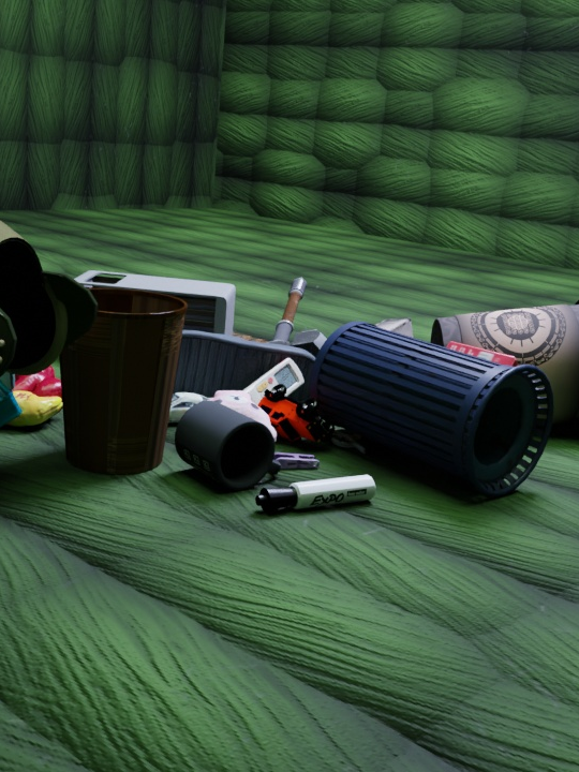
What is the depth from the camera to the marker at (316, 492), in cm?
94.5
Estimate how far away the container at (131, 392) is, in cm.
100.8
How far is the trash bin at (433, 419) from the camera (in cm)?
108.4
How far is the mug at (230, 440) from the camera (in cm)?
100.1
